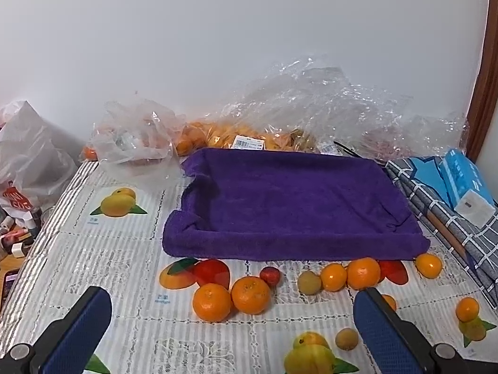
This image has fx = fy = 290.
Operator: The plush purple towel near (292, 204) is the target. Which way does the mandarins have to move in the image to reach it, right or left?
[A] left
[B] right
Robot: [B]
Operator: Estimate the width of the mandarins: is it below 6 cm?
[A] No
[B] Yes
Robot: [B]
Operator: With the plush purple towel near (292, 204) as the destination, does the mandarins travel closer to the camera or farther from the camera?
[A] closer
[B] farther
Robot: [B]
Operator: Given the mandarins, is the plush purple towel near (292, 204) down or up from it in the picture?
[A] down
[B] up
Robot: [B]
